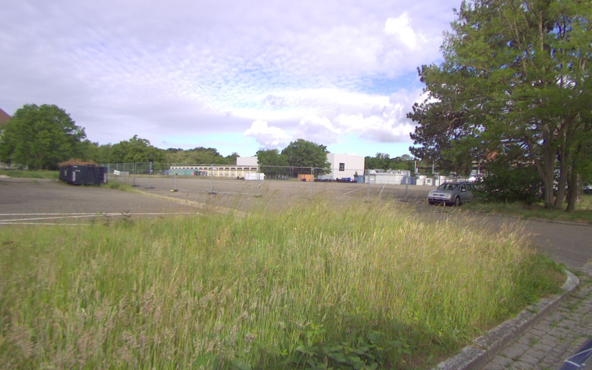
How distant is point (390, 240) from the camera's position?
6265mm

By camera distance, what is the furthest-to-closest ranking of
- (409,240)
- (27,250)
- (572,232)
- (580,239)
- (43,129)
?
(43,129)
(572,232)
(580,239)
(409,240)
(27,250)

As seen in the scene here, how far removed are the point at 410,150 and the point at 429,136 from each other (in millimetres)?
1641

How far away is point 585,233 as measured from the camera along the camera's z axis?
11051 mm

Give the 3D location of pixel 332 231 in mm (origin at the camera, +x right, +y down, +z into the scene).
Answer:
(591, 721, 5578)

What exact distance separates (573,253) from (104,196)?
1812 centimetres

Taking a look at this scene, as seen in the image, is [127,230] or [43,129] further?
[43,129]

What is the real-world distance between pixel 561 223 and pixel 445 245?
34.8 ft

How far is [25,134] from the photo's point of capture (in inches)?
2467

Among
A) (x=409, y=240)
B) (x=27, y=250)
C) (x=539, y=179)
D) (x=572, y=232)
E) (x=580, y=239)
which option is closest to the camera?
(x=27, y=250)

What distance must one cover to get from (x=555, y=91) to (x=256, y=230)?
13.9 metres

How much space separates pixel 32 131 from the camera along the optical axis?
6383cm

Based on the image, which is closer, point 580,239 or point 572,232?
point 580,239

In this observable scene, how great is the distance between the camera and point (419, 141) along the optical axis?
28638 mm

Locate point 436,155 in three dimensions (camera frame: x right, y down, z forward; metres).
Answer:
(10.54, -2.13, 26.21)

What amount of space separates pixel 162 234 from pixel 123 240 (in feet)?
2.34

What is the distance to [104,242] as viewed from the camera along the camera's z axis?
446cm

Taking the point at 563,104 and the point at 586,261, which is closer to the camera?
the point at 586,261

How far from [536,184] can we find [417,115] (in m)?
9.72

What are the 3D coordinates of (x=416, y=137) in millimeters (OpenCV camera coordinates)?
(9862, -3725, 28572)

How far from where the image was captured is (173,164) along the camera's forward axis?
25.4 m

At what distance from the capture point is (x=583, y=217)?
47.1ft

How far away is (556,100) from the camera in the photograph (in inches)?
582
